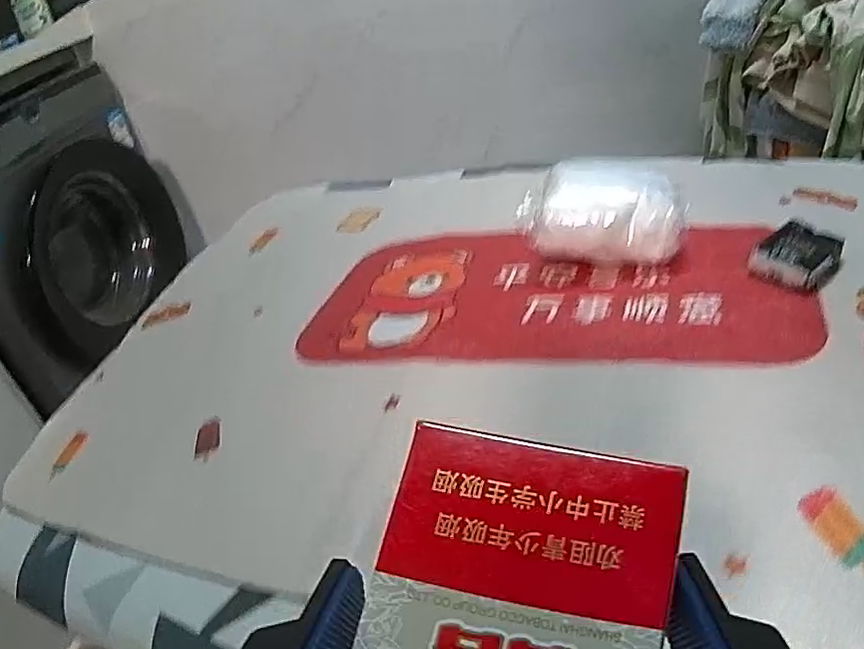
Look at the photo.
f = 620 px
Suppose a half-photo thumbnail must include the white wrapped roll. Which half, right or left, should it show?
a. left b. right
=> b
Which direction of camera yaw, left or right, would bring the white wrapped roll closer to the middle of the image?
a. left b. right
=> b
